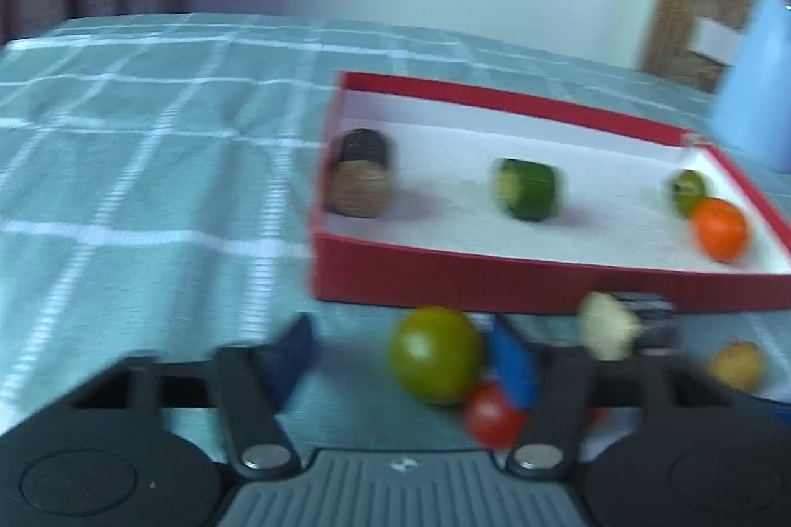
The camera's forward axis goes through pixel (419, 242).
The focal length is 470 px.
How is the blue kettle positioned relative to the camera? Give its x, y, z in centimetres, where the axes are x forward, y right, z up.
[42.7, 46.6, 16.5]
